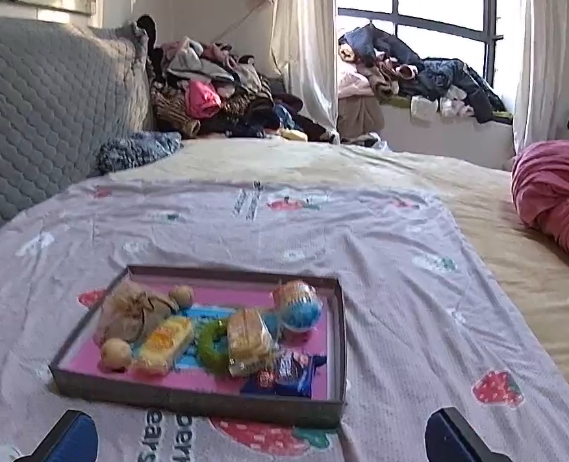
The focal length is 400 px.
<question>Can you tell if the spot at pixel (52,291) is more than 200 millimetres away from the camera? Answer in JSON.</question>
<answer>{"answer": true}</answer>
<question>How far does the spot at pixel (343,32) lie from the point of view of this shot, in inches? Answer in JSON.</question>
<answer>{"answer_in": 113.1}</answer>
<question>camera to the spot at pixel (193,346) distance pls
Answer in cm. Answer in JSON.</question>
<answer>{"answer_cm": 42.9}</answer>
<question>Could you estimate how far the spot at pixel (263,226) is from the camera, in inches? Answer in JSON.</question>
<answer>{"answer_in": 28.9}</answer>
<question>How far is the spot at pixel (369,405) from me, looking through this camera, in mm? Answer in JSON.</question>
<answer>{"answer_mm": 352}</answer>
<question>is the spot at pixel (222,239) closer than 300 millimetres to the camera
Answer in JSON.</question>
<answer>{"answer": false}</answer>
